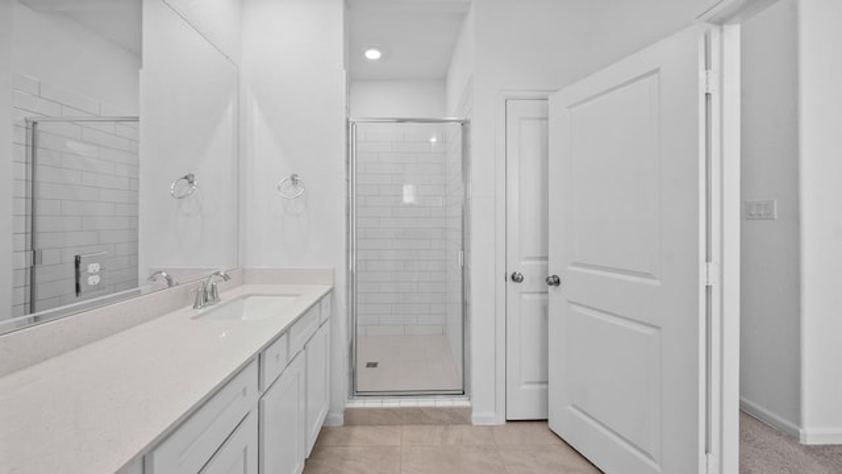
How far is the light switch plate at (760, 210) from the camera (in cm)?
237.7
